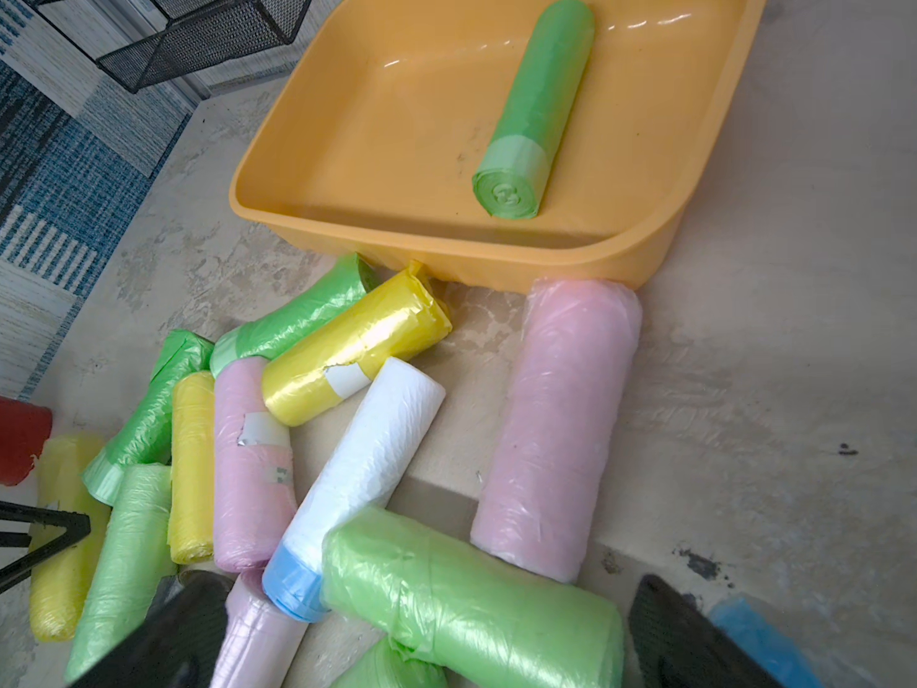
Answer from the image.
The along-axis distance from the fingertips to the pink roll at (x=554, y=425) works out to 10.2 cm.
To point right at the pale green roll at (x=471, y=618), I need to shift 1.8 cm right and 8.1 cm down.
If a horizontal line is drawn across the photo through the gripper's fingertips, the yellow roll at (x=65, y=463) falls above it.
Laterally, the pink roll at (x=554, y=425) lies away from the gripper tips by 5.8 cm right.
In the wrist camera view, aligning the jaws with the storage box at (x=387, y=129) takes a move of 4.2 cm left and 10.1 cm up.
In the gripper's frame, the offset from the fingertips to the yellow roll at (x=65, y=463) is 33.7 cm left, 15.7 cm down and 24.2 cm forward.
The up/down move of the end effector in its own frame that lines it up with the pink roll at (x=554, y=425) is 2.1 cm down.
